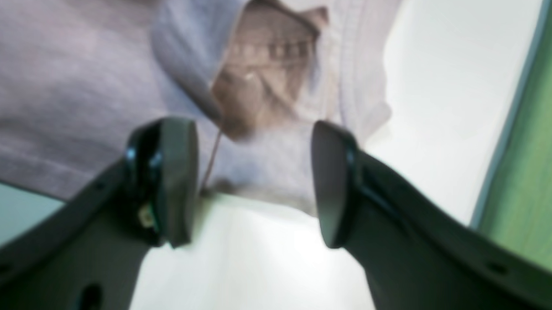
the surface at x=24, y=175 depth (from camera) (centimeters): 12.5
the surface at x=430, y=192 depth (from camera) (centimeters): 19.0
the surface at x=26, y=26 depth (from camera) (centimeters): 12.3
